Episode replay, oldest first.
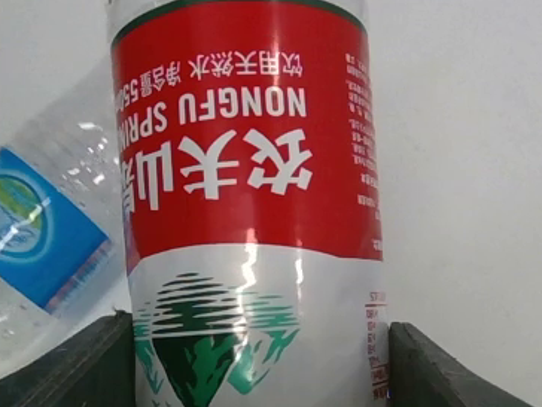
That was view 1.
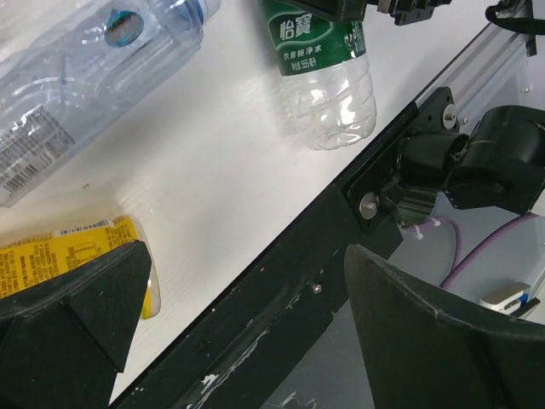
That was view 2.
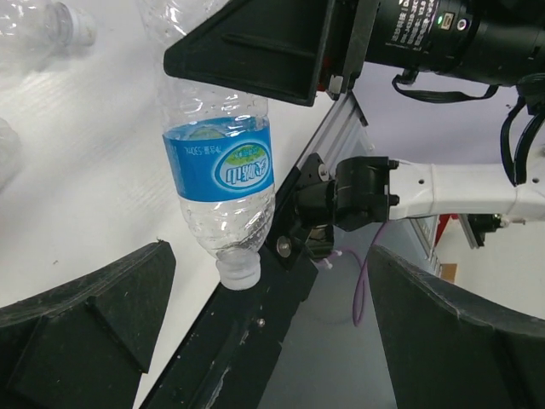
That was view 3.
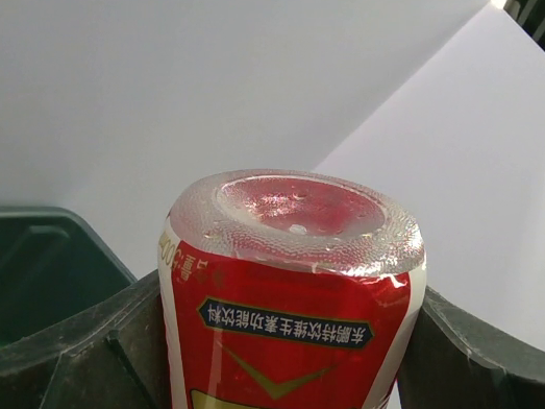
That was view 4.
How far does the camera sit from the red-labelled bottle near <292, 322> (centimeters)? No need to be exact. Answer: 9 centimeters.
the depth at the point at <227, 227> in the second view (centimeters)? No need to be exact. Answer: 32 centimeters.
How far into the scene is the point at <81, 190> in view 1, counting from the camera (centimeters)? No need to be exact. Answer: 25 centimeters.
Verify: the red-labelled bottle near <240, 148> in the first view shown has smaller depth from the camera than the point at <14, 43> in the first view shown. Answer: Yes.
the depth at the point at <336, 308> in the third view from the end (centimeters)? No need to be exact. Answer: 42 centimeters.
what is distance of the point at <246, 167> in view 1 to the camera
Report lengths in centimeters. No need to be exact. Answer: 12 centimeters.
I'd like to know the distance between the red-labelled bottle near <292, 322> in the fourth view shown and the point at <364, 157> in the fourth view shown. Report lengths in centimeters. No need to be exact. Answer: 80 centimeters.
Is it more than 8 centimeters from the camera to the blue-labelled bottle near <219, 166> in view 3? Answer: Yes.
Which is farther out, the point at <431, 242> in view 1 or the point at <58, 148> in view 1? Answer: The point at <431, 242> in view 1.
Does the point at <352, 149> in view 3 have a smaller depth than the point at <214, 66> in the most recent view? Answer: No.
